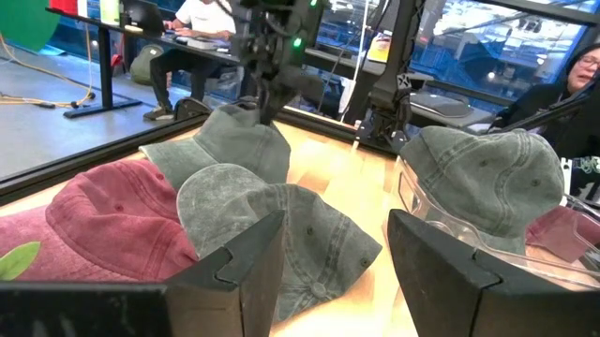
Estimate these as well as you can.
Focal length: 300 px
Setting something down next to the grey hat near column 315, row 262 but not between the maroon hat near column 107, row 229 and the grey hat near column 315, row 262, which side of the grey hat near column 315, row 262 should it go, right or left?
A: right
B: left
A
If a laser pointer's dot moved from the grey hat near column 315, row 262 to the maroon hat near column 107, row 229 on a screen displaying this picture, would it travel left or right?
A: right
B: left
B
